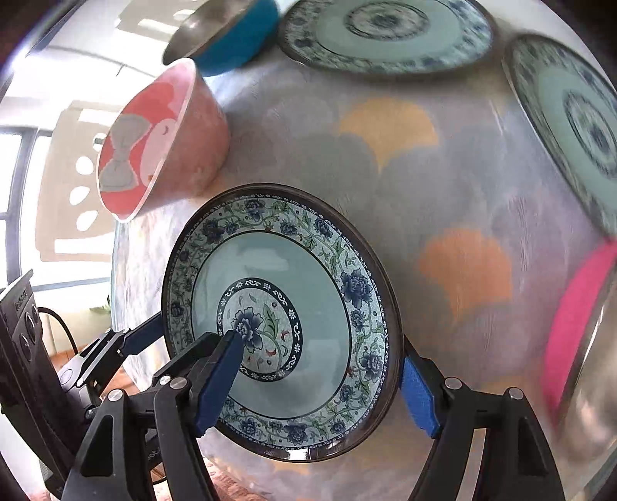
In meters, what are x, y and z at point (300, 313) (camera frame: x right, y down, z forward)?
(-0.005, 0.024, 0.126)

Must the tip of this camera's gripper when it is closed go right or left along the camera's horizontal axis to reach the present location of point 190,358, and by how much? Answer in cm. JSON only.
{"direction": "left", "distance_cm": 7.1}

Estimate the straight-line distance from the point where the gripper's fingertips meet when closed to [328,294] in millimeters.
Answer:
28

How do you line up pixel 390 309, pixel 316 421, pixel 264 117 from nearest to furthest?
pixel 390 309 → pixel 316 421 → pixel 264 117

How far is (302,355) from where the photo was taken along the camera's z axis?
0.13m

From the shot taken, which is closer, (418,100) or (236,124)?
(418,100)

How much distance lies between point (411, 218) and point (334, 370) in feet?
0.31

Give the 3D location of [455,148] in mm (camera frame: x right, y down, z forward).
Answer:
(88, -72, 110)

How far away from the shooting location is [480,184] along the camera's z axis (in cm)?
10.6

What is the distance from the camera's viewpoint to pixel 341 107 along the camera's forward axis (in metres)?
0.14

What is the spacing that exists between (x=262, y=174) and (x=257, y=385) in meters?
0.15

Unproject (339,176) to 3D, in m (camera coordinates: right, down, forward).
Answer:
(0.019, -0.060, 0.145)

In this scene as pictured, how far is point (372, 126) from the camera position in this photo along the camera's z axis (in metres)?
0.13

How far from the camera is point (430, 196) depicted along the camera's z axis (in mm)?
121

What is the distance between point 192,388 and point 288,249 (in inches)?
3.17

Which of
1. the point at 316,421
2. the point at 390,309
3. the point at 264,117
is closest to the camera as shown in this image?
the point at 390,309

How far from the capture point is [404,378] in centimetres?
9.3

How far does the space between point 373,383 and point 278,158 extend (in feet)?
0.53

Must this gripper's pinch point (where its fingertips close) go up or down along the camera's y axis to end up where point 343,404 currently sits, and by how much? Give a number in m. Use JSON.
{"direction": "down", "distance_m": 0.038}

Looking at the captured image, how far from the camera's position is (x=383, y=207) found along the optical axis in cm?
13.4

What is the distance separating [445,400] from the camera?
64 millimetres

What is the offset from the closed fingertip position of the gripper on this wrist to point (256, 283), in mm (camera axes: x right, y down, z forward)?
(-31, -28, 6)

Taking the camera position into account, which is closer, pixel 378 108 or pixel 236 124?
pixel 378 108

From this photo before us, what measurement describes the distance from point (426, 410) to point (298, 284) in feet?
0.28

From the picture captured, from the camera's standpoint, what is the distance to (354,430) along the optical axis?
10.6cm

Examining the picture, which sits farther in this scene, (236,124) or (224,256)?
(236,124)

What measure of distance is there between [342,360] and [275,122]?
6.93 inches
